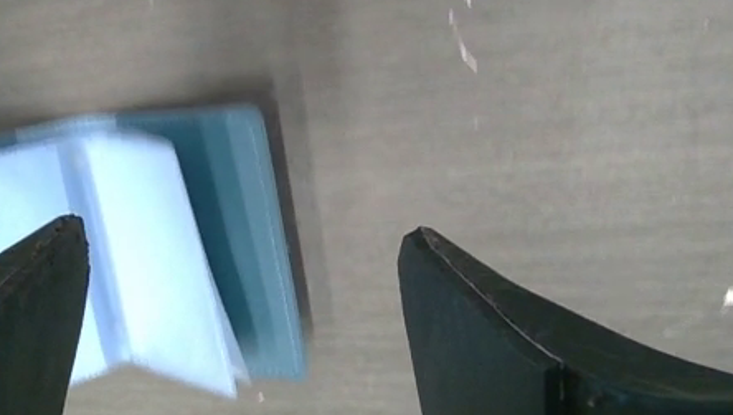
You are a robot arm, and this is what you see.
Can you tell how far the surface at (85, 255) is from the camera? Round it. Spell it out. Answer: fourteen centimetres
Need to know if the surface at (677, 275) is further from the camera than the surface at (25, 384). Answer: yes
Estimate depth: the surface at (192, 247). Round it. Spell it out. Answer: twenty-four centimetres
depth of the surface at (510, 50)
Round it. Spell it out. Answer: twenty-four centimetres
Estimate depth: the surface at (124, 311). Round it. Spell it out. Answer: twenty-seven centimetres
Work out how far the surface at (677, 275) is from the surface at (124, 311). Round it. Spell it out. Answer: twenty centimetres
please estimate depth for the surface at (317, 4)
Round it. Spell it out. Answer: twenty-four centimetres
